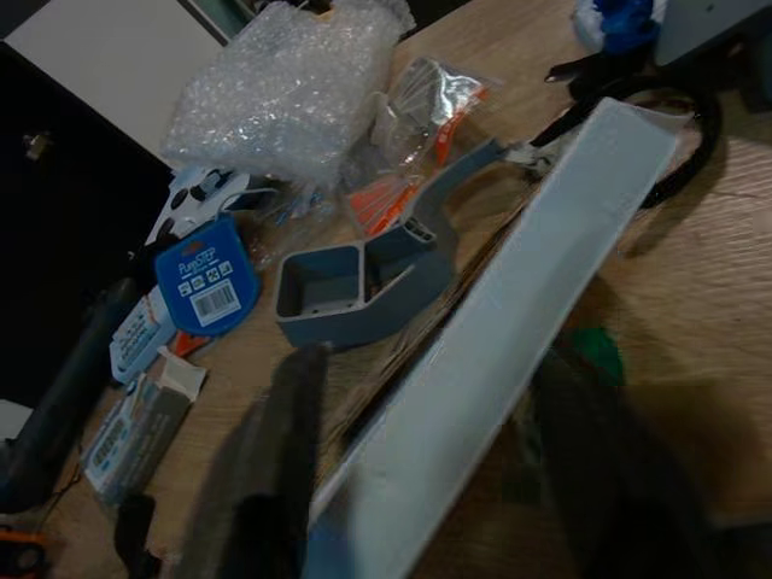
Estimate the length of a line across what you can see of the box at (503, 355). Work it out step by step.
Physical size ~ 1.9 cm
Edge pixels: (450, 321), (533, 375)
Apparent size = sqrt((533 - 450)**2 + (375 - 321)**2) = 99 px
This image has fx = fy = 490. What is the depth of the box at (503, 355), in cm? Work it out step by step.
Depth = focal length * physical size / apparent size = 490 * 1.9 / 99 = 9.4 cm
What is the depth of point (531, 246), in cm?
10.5
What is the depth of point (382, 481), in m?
0.093
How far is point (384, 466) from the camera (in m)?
0.094
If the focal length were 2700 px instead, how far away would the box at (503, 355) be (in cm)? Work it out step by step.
Depth = focal length * physical size / apparent size = 2700 * 1.9 / 99 = 51.8 cm
